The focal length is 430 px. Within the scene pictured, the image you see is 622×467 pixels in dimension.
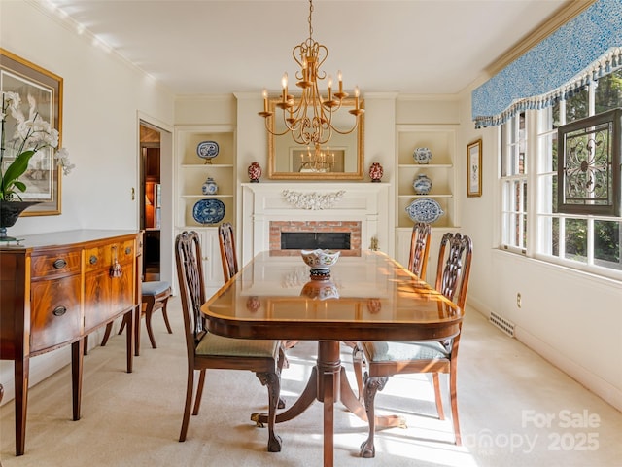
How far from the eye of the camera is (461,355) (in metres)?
3.33

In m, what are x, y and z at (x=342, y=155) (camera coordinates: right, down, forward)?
(0.39, -0.98, 5.39)

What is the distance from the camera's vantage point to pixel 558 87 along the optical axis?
9.66 feet

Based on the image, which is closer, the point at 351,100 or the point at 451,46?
the point at 451,46

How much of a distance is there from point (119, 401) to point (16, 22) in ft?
7.83

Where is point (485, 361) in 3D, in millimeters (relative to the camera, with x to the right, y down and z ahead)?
(1296, 949, 3211)

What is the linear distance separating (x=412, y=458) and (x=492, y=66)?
3824 millimetres

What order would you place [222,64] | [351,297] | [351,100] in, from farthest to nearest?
[351,100] > [222,64] > [351,297]

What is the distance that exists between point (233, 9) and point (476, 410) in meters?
3.06

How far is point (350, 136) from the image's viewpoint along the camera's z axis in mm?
5383

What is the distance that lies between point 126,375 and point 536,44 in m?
3.93

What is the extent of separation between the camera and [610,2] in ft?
7.73

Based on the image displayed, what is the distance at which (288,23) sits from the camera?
3338 millimetres

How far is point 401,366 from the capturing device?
1.98 metres

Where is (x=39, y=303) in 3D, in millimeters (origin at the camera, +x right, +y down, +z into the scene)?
(-1296, 332, 2062)

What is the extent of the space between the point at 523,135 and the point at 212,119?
3.65m

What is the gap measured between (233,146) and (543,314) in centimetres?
411

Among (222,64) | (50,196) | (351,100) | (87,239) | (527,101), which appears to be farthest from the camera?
(351,100)

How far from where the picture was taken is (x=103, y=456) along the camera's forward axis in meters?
1.97

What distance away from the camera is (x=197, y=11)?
123 inches

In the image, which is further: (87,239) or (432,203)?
(432,203)

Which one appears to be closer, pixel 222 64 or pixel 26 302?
pixel 26 302

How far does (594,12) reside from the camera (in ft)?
8.23
